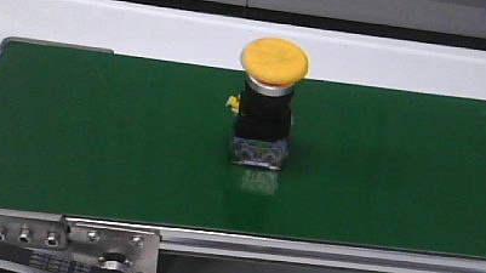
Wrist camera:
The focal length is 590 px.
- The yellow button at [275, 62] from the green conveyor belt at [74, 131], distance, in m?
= 0.136
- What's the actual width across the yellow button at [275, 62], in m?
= 0.036
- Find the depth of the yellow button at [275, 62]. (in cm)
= 32.2
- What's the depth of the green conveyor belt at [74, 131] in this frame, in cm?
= 37.1
